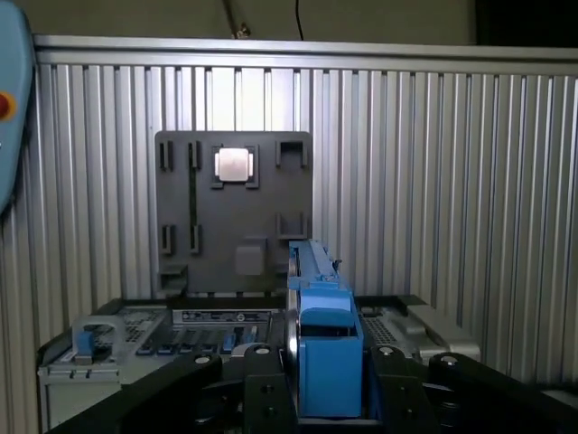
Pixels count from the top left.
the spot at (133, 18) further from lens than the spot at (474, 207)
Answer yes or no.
yes
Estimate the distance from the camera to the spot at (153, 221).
It's roughly 48.2 cm from the lens.
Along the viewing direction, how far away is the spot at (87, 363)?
32.6 cm from the camera.
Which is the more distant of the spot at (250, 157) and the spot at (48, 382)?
The spot at (250, 157) is the more distant one.
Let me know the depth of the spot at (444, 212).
Its depth is about 50.2 cm.
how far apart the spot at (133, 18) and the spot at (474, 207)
About 115.0 cm, straight-line.
